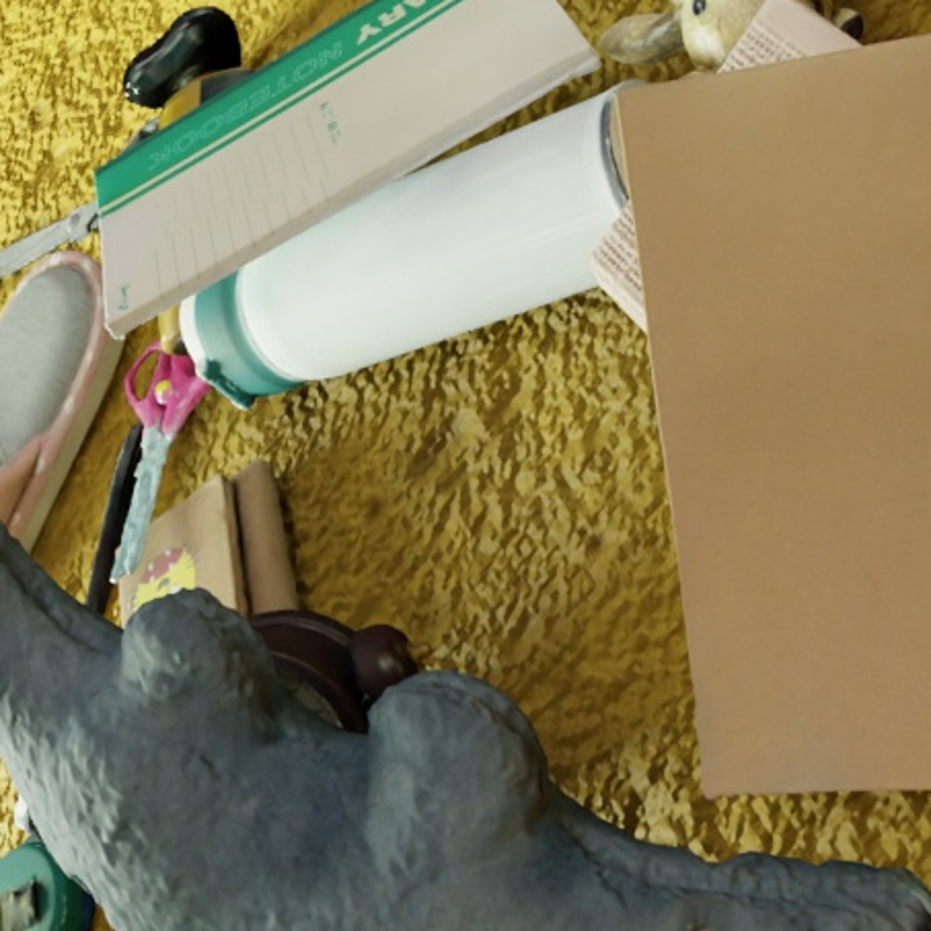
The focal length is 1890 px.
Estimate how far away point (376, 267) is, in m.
0.693
